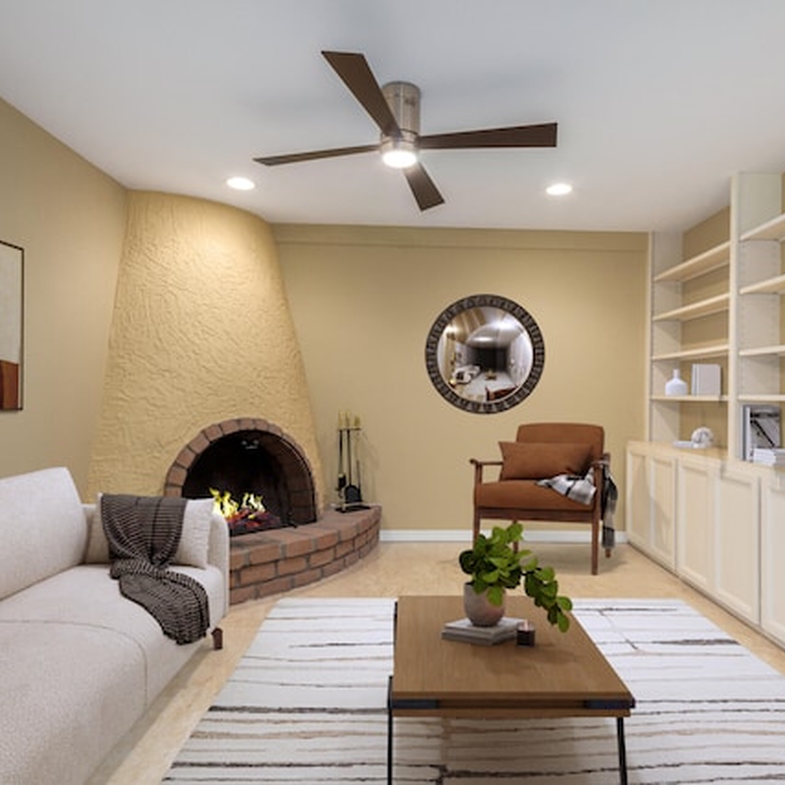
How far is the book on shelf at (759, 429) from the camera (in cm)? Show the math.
Edge pixels: (750, 404), (750, 460)
Real size ~ 31.5 cm
Size in pixels = 460 - 404 = 56 px
Focal length ~ 680 px
Distance from the camera = focal length * real size / size in pixels = 680 * 31.5 / 56 = 382.5 cm
